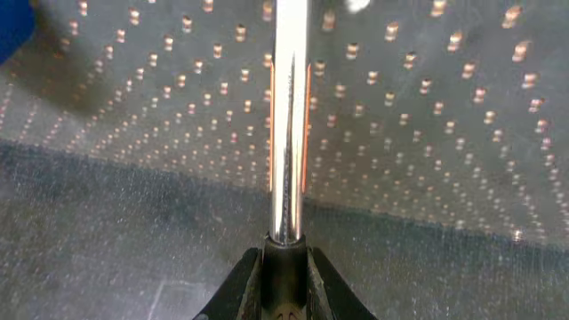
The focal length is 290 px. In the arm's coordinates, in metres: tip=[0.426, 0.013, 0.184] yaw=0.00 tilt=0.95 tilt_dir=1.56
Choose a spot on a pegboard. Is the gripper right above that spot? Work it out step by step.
Pegboard: at (427, 116)
Going straight down, the gripper lands at: (283, 252)
Offset right in the image ~ 0.076 m
Offset up in the image ~ 0.078 m
Image right, in the arm's axes = (cos(yaw), sin(yaw)) = (cos(0.00), sin(0.00)) = (1.000, 0.000)
Image up, in the arm's axes = (-sin(yaw), cos(yaw)) = (0.000, 1.000)
Move = offset right * image right + offset up * image up = 0.076 * (1.000, 0.000) + 0.078 * (0.000, 1.000) = (0.076, 0.078) m
Target = tip + move = (0.426, 0.013) + (0.076, 0.078) = (0.502, 0.091) m
Length of the move = sqrt(0.076**2 + 0.078**2) = 0.109 m
Lined up (within 0.02 m)? 0.109 >= 0.02, so no
